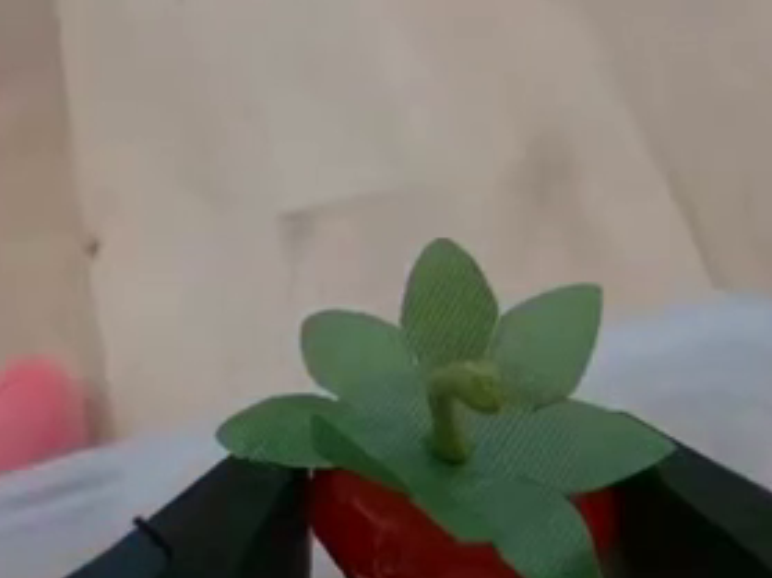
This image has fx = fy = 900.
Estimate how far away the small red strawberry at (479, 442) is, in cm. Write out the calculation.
Physical size ≈ 3.5 cm
Opposite edges: (364, 317), (600, 573)
Size in the image = √((600 − 364)² + (573 − 317)²) = 348 px
Depth = focal length × physical size / size in the image = 900 × 3.5 / 348 = 9.1 cm
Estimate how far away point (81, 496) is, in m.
0.147
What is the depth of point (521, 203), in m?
0.216
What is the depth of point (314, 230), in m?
0.218
